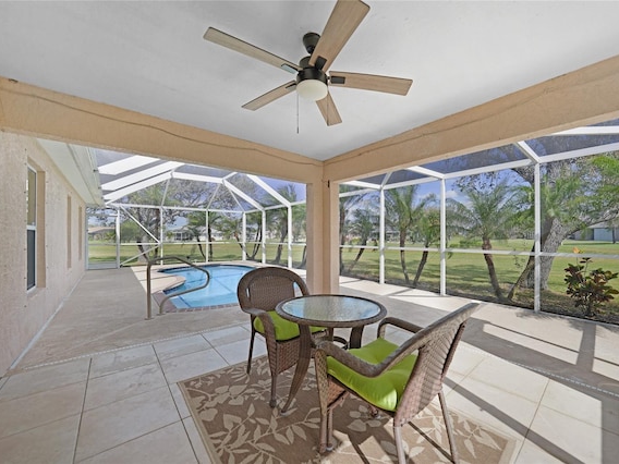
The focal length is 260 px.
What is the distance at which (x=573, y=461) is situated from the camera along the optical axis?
1439mm

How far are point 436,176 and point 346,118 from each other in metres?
3.26

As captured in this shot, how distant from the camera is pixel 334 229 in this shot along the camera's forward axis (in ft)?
15.6

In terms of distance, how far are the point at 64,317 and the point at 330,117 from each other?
199 inches

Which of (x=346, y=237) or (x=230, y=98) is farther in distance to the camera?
(x=346, y=237)

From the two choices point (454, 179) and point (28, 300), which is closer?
point (28, 300)

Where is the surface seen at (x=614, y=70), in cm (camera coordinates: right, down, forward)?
(237, -126, 190)

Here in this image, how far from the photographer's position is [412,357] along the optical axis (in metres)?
1.75

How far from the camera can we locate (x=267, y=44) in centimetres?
188

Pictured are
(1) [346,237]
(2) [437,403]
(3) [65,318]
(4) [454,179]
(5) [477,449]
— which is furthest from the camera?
(1) [346,237]

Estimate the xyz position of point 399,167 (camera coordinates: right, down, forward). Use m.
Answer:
(1.28, -0.91, 3.61)

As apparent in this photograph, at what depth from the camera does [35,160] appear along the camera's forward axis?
3.66m

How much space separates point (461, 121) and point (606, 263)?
3.76 meters

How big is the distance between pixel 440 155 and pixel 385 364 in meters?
2.65

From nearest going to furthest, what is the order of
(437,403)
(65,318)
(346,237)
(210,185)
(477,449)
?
(477,449) → (437,403) → (65,318) → (346,237) → (210,185)

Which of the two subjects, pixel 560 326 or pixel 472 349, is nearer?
pixel 472 349

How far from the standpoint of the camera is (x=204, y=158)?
3.50 m

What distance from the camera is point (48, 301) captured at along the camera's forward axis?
4213mm

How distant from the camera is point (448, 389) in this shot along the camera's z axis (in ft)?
7.15

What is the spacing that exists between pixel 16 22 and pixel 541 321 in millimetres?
6314

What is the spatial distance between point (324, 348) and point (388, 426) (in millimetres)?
871

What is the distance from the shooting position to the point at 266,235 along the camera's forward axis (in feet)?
37.2

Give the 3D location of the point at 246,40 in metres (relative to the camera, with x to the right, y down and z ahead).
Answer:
(-0.43, -1.33, 1.86)
